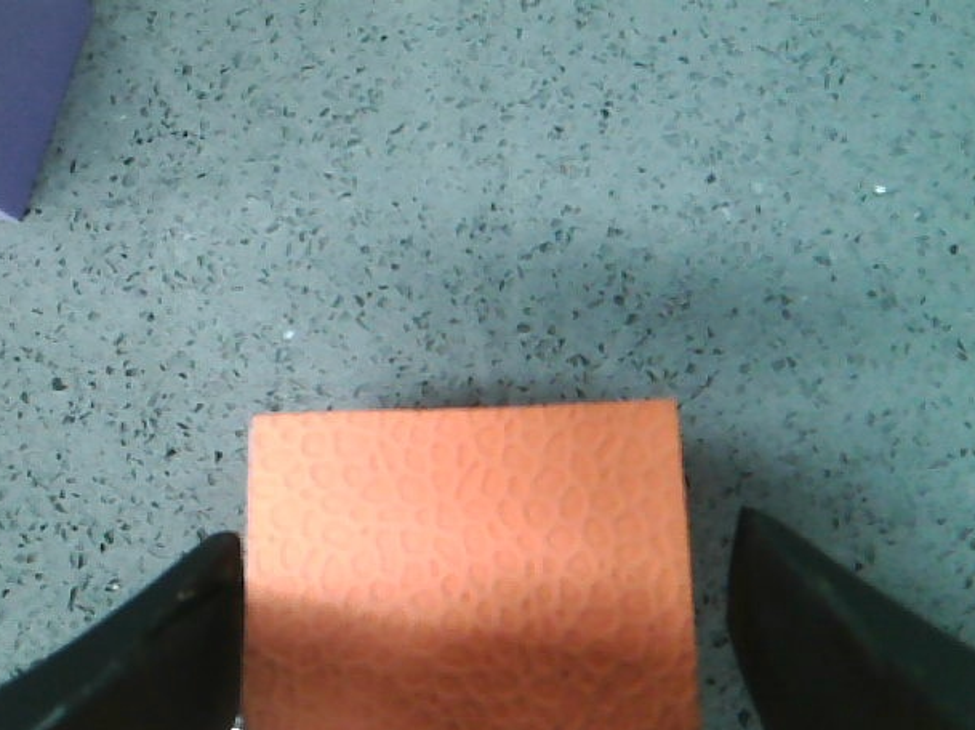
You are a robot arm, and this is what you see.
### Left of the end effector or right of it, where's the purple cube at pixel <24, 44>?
left

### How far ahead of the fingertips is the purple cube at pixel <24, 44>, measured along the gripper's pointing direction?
88 mm

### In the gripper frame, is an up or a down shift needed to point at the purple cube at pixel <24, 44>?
up

